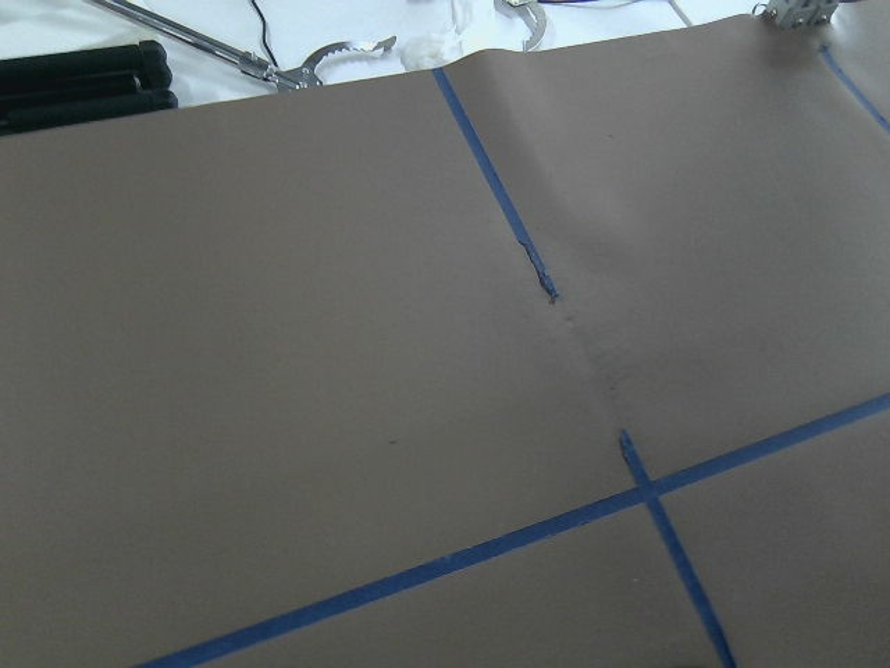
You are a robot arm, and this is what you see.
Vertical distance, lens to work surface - 39 cm
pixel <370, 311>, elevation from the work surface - 0 cm
